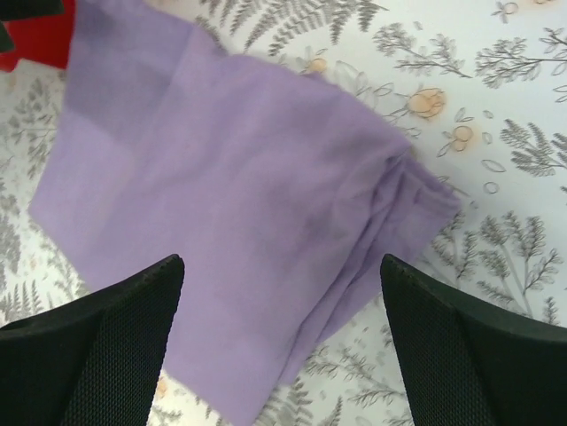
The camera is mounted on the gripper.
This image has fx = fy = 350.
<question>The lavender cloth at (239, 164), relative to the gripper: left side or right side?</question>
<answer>Left</answer>
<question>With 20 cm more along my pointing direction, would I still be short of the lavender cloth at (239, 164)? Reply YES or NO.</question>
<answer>NO</answer>
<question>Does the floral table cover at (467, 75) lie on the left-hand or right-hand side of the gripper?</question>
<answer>Right</answer>
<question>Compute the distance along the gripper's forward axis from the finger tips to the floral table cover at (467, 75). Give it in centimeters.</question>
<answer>9.4 cm</answer>
